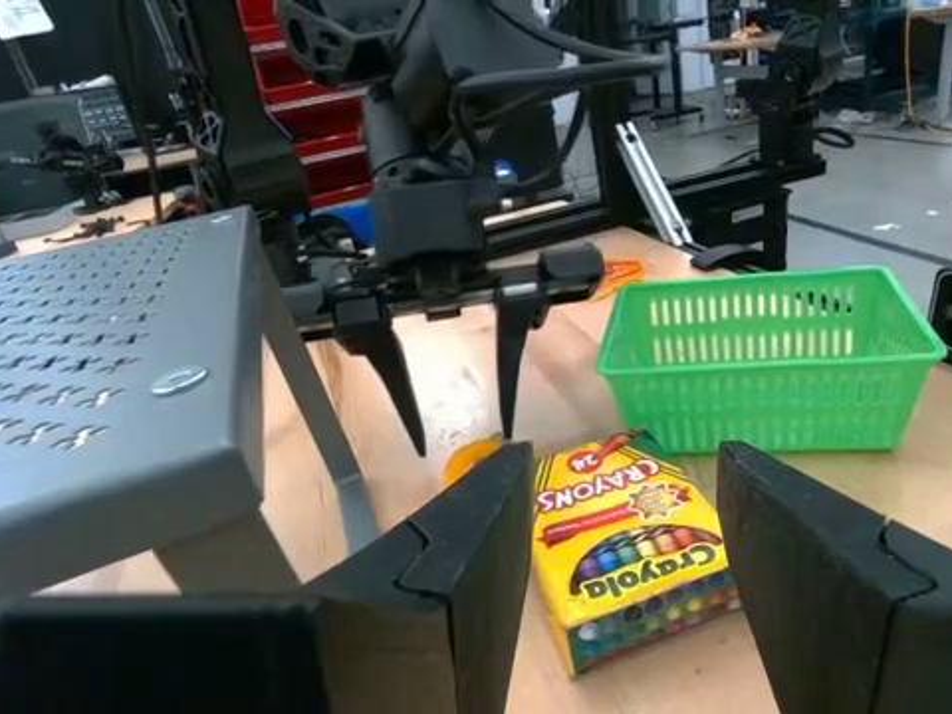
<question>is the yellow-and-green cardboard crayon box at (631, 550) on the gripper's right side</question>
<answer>Yes.</answer>
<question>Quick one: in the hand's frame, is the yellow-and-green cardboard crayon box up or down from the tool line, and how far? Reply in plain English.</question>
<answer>That's 9.2 cm down, gripper frame.</answer>
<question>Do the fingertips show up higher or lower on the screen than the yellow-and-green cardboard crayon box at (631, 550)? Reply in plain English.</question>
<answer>In the frame, the fingertips appear higher than the yellow-and-green cardboard crayon box at (631, 550).</answer>
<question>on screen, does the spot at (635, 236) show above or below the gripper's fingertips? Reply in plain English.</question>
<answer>In the image, the spot at (635, 236) is above the gripper's fingertips.</answer>
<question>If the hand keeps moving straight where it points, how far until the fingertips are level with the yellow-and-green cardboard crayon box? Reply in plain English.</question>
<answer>Roughly 10.4 cm ahead of the tips.</answer>
